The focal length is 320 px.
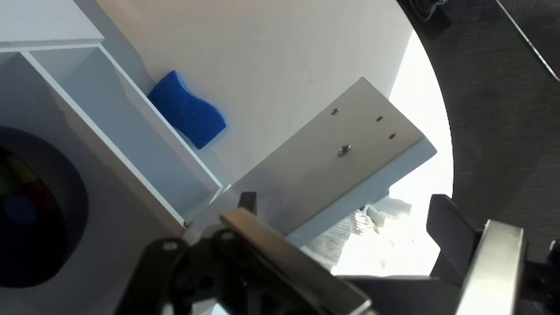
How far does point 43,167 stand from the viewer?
0.288 metres

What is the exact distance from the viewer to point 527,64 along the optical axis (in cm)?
113.7

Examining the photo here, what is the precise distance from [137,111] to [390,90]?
34.4 centimetres

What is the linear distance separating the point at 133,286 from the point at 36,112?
326mm

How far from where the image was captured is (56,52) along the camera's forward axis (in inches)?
13.43

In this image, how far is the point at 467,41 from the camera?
114.1 cm

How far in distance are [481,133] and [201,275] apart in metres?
1.357

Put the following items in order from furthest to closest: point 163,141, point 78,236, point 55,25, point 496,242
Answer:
point 163,141 > point 55,25 > point 78,236 > point 496,242

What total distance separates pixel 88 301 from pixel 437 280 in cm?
44.9

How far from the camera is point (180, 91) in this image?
46.4 centimetres

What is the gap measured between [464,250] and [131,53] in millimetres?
488

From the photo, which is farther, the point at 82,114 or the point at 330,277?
the point at 82,114

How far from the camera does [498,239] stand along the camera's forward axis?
0.111 meters

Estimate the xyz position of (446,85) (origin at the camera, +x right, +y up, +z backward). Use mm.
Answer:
(602, 269, -1174)

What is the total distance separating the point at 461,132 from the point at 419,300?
51.70 inches

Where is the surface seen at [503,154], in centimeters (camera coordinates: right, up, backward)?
(84.8, 1.9, -122.4)

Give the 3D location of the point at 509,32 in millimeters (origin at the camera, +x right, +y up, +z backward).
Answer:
(797, 445, -1124)

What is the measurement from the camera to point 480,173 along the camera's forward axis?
4.135 ft

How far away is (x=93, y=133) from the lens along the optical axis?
32.6 centimetres

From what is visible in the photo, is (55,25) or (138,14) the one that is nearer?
(55,25)

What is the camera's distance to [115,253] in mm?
374

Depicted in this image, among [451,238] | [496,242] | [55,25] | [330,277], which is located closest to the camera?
[330,277]

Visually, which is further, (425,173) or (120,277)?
(425,173)
